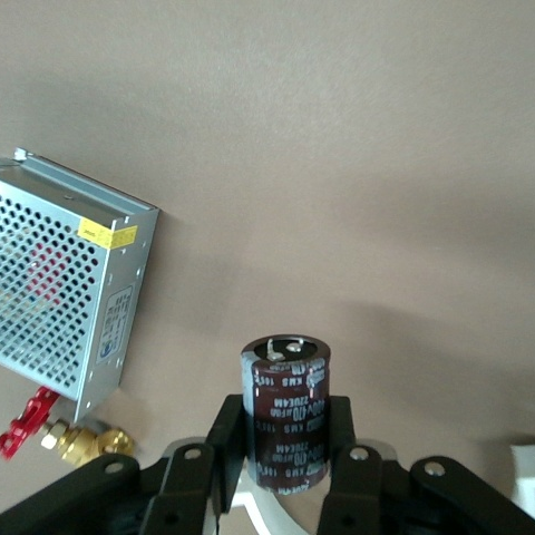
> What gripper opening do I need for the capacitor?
2.7 cm
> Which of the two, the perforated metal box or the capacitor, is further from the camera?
The perforated metal box
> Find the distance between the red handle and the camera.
26.4 cm
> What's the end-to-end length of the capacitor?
5.3 cm
